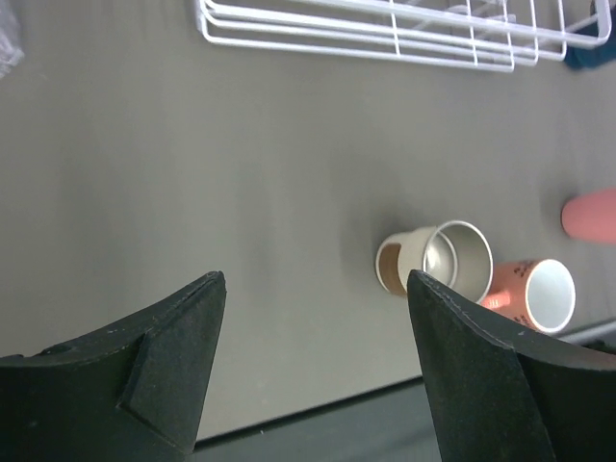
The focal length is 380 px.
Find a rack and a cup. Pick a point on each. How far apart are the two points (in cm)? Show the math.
Rack: at (236, 24), depth ≈ 33.0 cm
Cup: at (452, 250), depth ≈ 35.0 cm
Gap across the image ≈ 28.2 cm
Depth gap = 35.0 − 33.0 = 2.0 cm
Distance = √(gap across the image² + depth gap²) = √(28.2² + 2.0²) = 28.3 cm
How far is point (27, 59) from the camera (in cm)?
27.3
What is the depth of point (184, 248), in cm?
30.8
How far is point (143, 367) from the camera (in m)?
0.08
